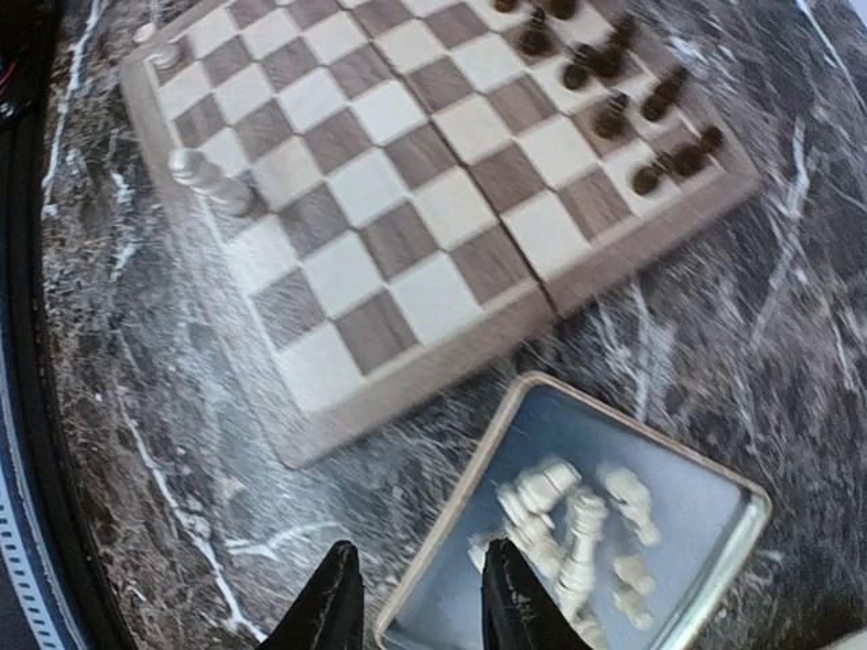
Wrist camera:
Is my end effector aligned on the chessboard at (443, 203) inside 3.3 cm?
A. No B. Yes
-> A
Estimate the left/right move needed to align the gripper with the metal tray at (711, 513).
A. right: 16.0 cm B. left: 16.0 cm
-> A
Tell me the distance from the viewpoint to the metal tray.
A. 20.8 cm B. 13.3 cm C. 32.6 cm
-> A
